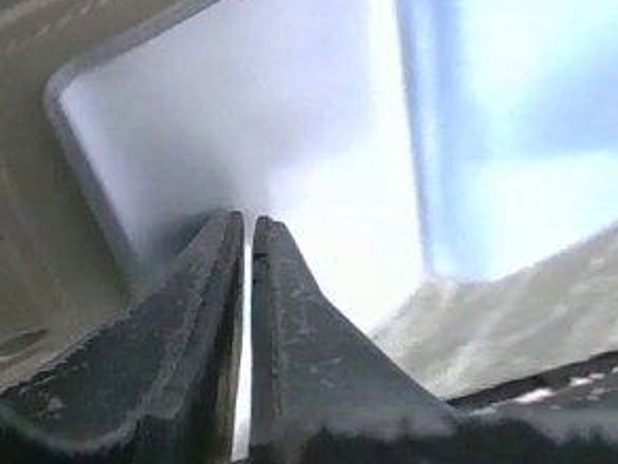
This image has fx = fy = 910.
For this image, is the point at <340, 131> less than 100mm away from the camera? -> No.
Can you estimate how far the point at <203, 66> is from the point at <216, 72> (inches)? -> 0.1in
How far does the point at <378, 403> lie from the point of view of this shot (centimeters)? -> 7.8cm, roughly.
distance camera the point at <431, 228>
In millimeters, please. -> Somewhere near 191mm.
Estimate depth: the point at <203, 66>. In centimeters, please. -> It's about 14.2cm away.
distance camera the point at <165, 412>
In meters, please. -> Maybe 0.075m.
